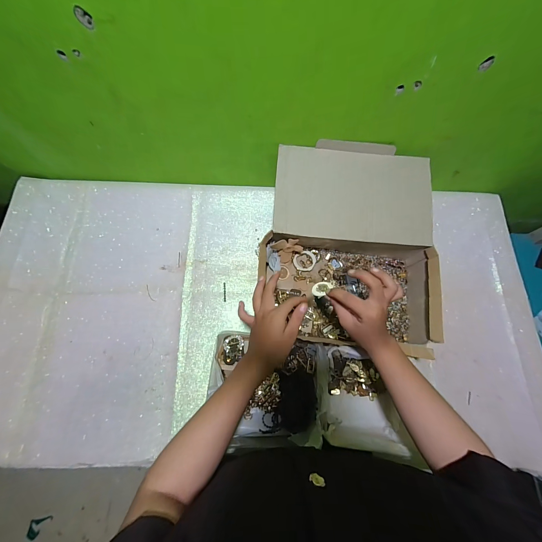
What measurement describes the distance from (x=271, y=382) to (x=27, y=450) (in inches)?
18.08

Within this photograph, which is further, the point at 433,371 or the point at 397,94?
the point at 433,371

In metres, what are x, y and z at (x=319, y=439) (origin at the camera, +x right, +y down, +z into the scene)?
(0.080, 0.280, 0.433)

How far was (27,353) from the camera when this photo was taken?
1.696 feet

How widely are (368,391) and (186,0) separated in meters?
0.67

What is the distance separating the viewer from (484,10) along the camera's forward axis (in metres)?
0.33

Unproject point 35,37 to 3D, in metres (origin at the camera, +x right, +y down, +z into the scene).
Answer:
(-0.322, -0.320, 0.356)

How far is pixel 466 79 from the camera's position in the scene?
15.57 inches

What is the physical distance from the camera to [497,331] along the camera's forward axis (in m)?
0.56

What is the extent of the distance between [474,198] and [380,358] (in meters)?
0.54

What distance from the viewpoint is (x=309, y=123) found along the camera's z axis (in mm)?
484

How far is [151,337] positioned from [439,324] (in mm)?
557

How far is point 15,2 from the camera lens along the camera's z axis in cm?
32.2

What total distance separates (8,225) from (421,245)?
0.89 metres

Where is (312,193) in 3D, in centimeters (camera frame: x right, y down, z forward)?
(8.3, -15.6, 52.1)

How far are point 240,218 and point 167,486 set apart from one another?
0.50 metres

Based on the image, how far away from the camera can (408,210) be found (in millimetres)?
518

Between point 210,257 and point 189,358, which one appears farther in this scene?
point 210,257

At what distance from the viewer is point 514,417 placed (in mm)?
508

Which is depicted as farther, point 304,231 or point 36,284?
point 36,284

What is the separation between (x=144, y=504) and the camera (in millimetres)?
278

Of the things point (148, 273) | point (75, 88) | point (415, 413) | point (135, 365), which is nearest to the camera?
point (415, 413)

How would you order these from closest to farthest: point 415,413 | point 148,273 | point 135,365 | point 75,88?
1. point 415,413
2. point 75,88
3. point 135,365
4. point 148,273
